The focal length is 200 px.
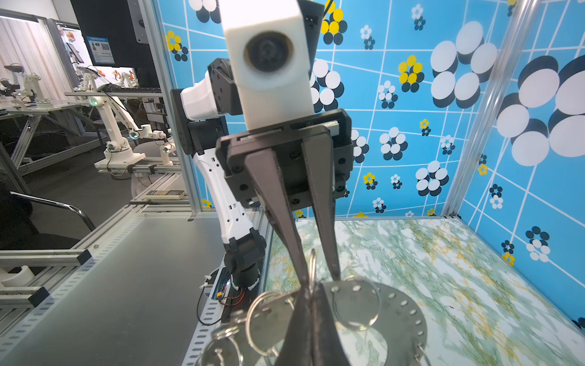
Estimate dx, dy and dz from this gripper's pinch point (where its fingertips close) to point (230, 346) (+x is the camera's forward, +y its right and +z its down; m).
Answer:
(0.000, -0.035, 0.023)

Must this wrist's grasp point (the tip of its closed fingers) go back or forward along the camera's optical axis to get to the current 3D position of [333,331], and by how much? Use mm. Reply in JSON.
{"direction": "back", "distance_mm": 29}

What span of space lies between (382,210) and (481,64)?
1.800 feet

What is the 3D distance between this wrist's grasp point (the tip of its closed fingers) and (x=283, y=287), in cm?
47.4

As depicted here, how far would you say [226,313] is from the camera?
0.457 metres

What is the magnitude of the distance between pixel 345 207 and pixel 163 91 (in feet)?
2.320

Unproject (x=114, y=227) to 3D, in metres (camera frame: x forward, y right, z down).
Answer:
(0.679, -0.635, 0.149)

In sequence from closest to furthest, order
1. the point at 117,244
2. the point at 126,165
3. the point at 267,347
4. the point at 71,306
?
the point at 267,347 < the point at 71,306 < the point at 117,244 < the point at 126,165

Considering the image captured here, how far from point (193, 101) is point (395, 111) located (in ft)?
1.943

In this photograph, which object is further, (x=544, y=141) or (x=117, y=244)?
(x=117, y=244)

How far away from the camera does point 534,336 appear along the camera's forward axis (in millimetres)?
446

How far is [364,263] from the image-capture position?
0.601m

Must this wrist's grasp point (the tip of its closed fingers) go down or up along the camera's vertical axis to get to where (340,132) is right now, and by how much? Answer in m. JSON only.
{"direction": "up", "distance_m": 0.086}

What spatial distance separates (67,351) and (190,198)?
420 mm

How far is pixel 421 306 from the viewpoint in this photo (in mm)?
496

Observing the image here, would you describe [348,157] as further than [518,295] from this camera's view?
No

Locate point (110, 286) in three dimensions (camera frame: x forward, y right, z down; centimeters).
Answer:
(50.3, -47.9, 24.6)

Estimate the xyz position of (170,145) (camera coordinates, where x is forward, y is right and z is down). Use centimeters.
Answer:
(104.5, -68.7, -16.3)

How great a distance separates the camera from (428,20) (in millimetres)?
572

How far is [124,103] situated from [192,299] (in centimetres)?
93.5

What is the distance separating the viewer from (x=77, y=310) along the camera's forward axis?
17.77 inches

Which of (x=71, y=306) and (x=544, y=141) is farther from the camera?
(x=544, y=141)

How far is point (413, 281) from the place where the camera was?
21.85 inches

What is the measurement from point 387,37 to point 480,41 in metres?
0.281

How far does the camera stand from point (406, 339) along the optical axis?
4.68 inches

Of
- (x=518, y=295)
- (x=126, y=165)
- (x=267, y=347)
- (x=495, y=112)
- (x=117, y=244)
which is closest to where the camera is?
(x=267, y=347)

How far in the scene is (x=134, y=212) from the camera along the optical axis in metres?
0.751
